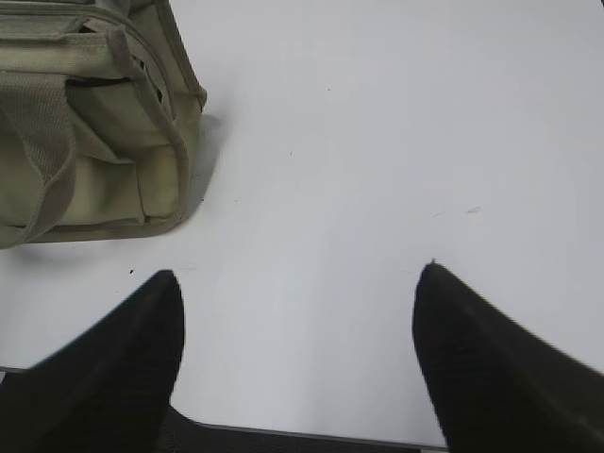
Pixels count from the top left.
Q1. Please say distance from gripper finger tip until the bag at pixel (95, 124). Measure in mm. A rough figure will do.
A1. 251 millimeters.

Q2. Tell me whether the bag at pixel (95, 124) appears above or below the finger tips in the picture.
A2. Above.

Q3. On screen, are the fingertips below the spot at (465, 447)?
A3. No.

